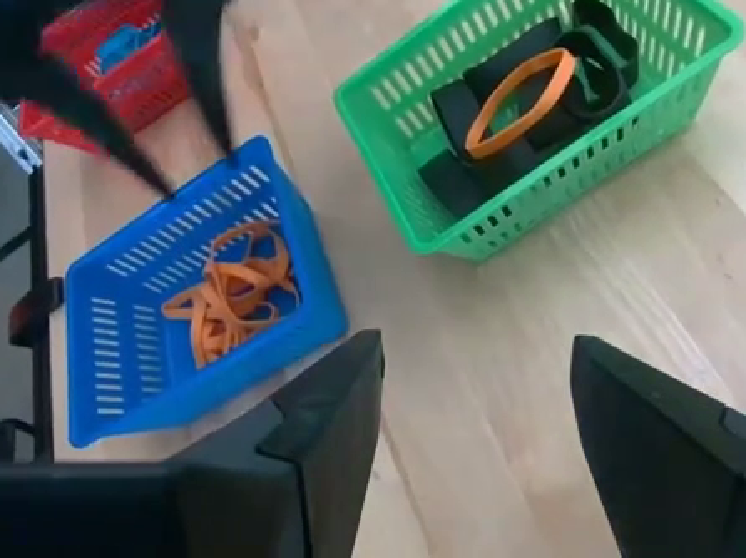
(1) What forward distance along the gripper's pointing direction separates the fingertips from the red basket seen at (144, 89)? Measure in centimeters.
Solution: Still 32.6 cm.
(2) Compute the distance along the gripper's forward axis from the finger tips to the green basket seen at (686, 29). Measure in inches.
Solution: Estimated 5.8 in.
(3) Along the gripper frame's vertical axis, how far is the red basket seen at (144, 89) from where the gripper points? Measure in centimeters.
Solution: In the gripper's own frame, the vertical correction needed to align with the red basket seen at (144, 89) is 3.5 cm up.
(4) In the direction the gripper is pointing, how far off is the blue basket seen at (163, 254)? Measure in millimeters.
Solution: About 213 mm, forward only.
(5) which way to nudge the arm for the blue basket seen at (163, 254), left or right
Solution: Left, as far as I can tell.
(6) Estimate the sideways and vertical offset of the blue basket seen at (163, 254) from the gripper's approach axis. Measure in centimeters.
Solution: To line the gripper up with the blue basket seen at (163, 254) in its own frame, it should move 17.3 cm to the left and 5.6 cm down.
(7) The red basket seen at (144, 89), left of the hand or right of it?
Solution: That's left.
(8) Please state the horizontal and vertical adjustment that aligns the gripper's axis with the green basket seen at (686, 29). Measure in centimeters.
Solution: You'd move 9.6 cm to the right and 6.7 cm up.
